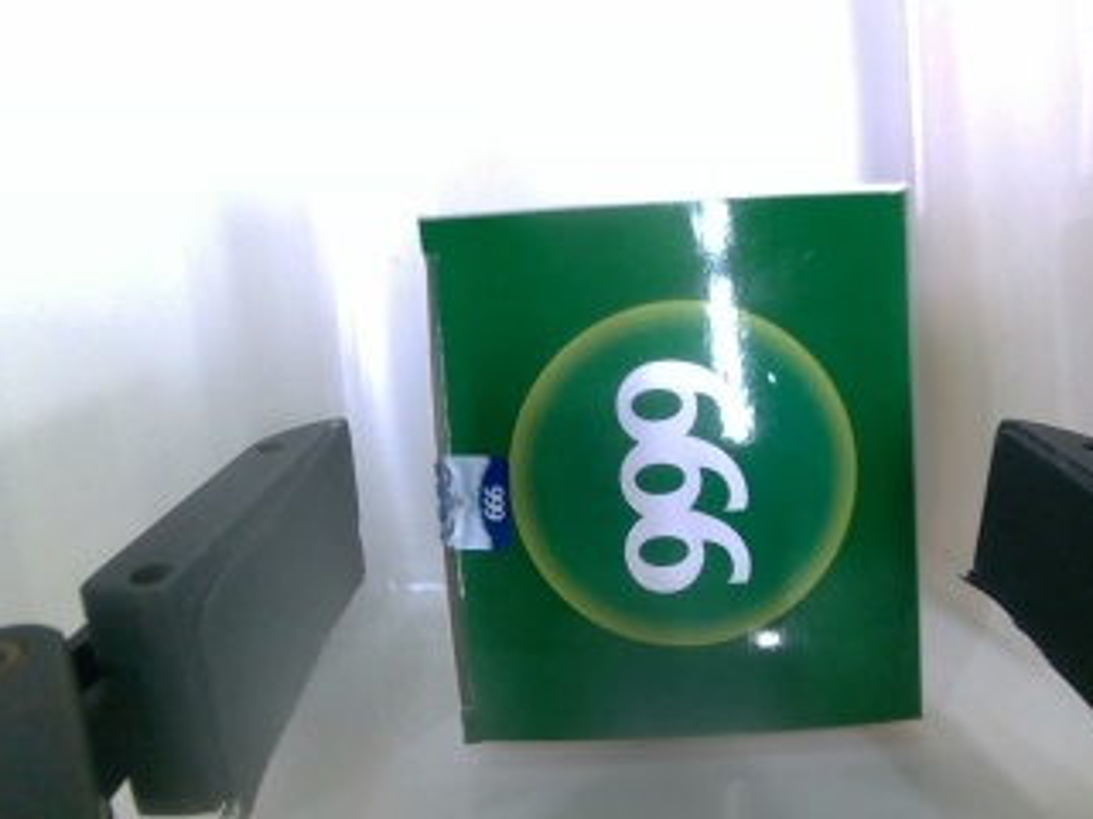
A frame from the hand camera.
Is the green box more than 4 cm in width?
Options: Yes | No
Yes
